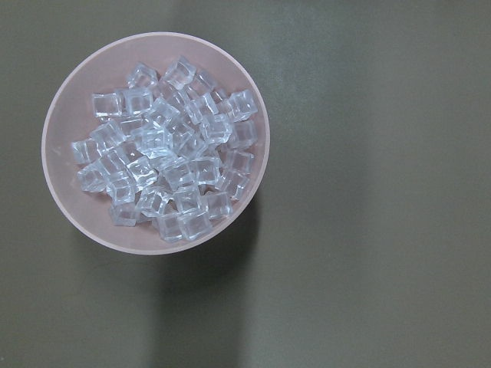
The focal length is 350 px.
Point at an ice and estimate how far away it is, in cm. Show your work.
Position in the image: (86, 153)
Endpoints: (73, 154), (96, 148)
Apparent size = sqrt((96 - 73)**2 + (154 - 148)**2) = 24 px
True size ~ 2.2 cm
Distance from the camera = focal length * true size / apparent size = 350 * 2.2 / 24 = 32.1 cm
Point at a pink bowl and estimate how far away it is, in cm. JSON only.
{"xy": [101, 73], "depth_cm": 34.1}
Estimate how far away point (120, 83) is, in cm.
36.1
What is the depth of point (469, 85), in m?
0.402
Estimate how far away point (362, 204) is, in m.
0.386
